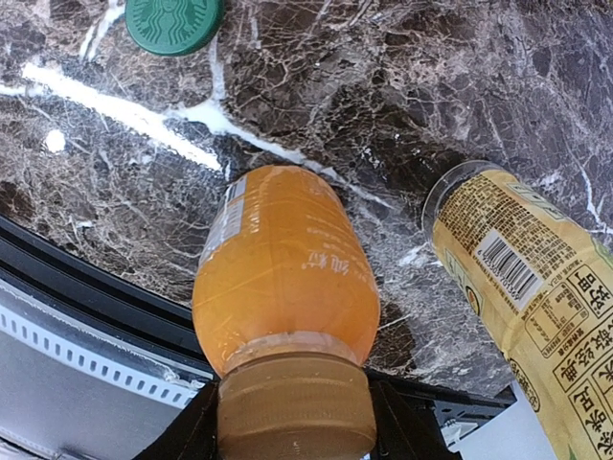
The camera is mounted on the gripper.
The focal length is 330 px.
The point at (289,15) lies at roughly 12 cm from the camera.
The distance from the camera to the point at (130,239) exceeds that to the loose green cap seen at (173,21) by 6 cm.
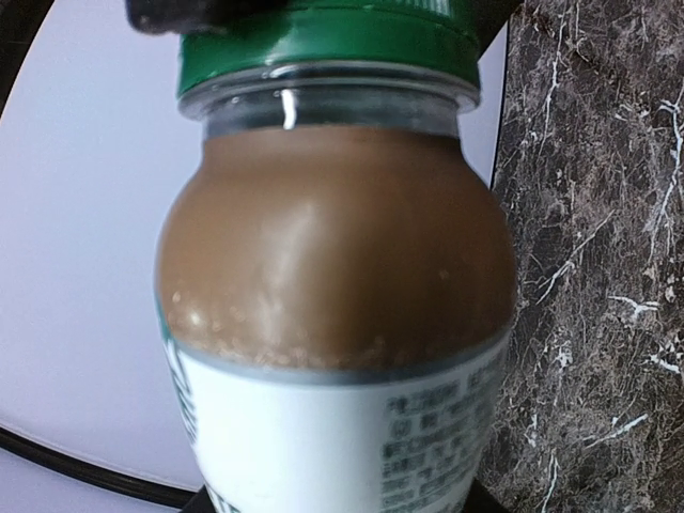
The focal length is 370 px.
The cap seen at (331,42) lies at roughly 4 cm from the camera.
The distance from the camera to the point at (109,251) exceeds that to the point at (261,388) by 48 cm.
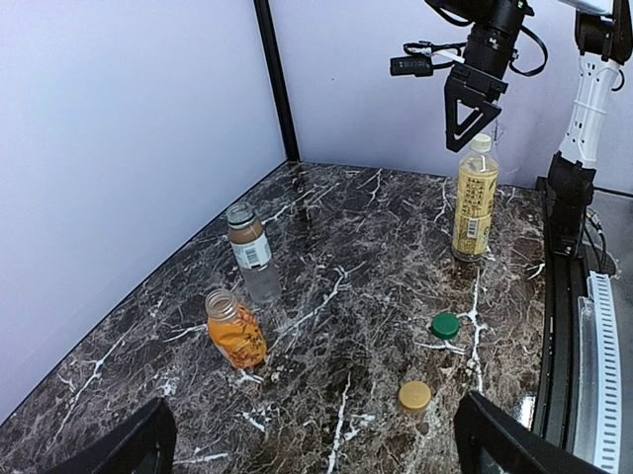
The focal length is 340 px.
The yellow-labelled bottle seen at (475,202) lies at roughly 46 cm from the camera.
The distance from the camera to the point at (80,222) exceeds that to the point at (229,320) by 13 cm.
